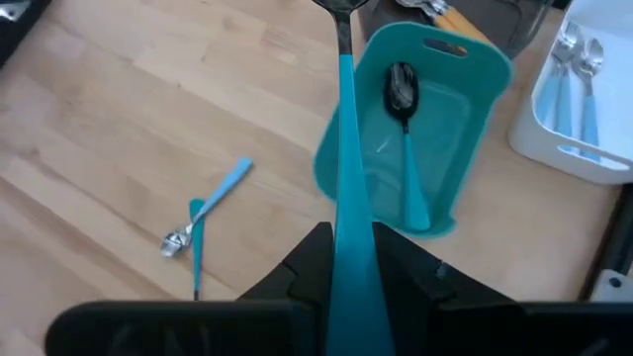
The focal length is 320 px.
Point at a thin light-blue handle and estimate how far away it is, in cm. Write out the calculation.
Position in the image: (240, 169)
Endpoints: (199, 219), (249, 158)
Apparent size = sqrt((249 - 199)^2 + (219 - 158)^2) = 79 px
True size ≈ 9.9 cm
Depth = focal length * true size / apparent size = 320 * 9.9 / 79 = 40.1 cm
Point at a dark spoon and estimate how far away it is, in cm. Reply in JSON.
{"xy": [401, 95], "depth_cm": 36.9}
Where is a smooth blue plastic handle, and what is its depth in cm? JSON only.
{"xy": [416, 207], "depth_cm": 32.6}
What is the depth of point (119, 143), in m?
0.445
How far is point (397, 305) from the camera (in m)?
0.077
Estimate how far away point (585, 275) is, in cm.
32.7
